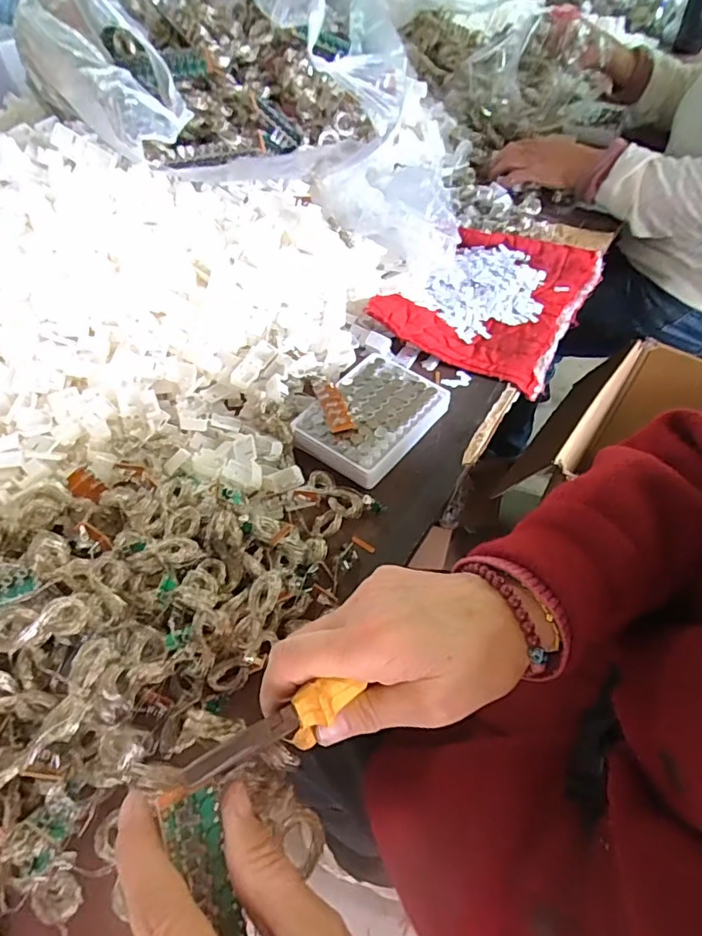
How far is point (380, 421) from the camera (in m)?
0.48
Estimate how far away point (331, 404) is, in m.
0.47
